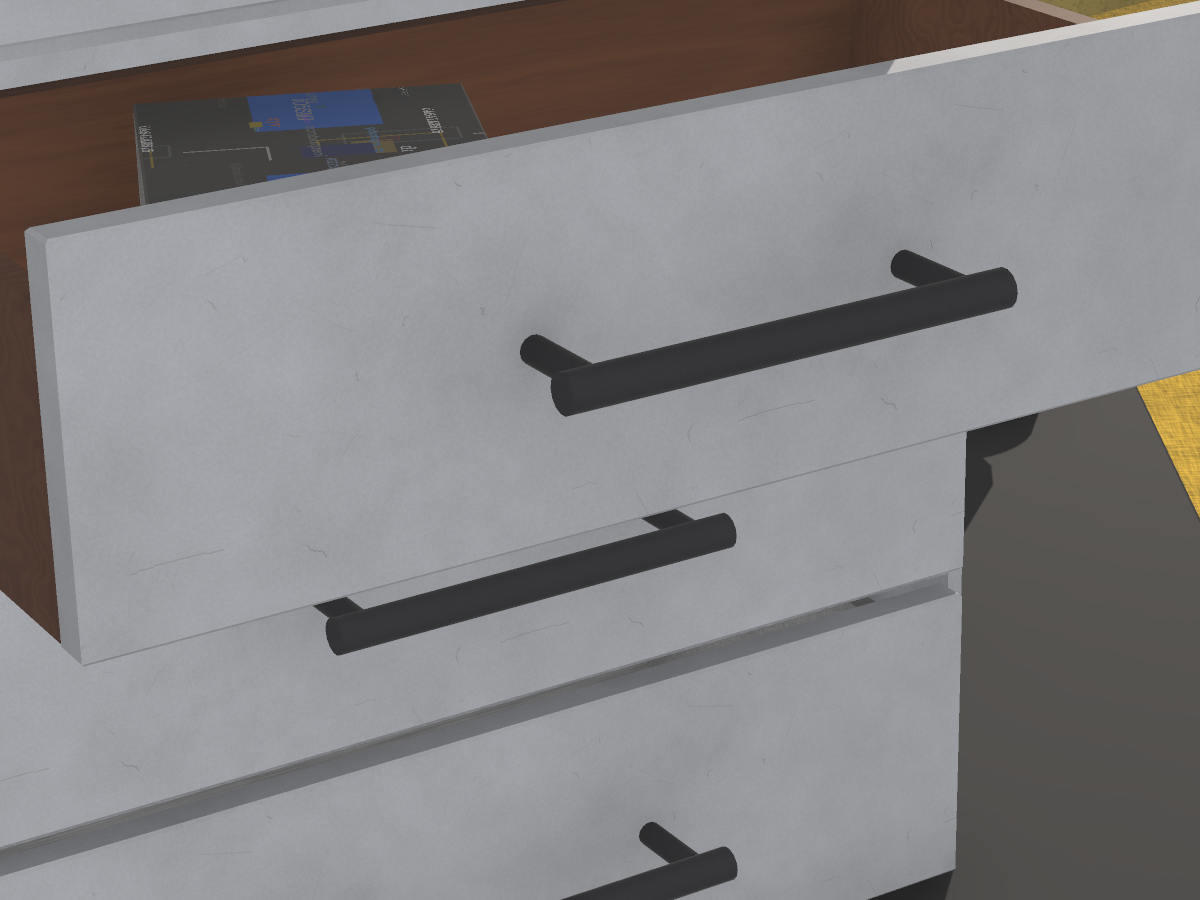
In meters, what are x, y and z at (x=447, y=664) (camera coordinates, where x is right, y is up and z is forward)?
(-0.046, -0.064, 0.980)

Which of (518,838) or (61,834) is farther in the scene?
(61,834)

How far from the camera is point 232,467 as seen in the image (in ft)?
2.515

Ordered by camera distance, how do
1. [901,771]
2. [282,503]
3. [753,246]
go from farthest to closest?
[901,771] → [753,246] → [282,503]

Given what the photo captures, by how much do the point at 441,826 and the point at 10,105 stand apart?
0.257m

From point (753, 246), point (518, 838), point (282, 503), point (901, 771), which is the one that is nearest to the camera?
point (282, 503)

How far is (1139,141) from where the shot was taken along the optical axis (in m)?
0.888

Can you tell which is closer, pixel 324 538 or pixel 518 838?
pixel 324 538

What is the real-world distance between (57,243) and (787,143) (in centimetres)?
19.8

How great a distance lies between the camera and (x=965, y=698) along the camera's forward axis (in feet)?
4.140

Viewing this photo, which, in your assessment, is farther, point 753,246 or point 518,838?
point 518,838

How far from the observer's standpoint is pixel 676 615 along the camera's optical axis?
40.22 inches

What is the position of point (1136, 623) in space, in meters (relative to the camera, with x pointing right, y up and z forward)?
(0.217, -0.070, 1.322)

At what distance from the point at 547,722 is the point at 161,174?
0.797ft

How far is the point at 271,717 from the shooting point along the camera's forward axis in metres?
0.952

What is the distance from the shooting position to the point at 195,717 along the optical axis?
93.8cm

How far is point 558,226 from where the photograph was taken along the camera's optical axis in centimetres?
79.5

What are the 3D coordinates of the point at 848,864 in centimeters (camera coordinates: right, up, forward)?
(8.3, -13.9, 109.6)

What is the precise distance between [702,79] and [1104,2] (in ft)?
13.374

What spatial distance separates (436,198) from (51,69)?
0.321 m

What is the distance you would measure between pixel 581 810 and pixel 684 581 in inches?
3.12

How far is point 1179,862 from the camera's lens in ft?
3.742

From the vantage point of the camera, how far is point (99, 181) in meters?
0.926
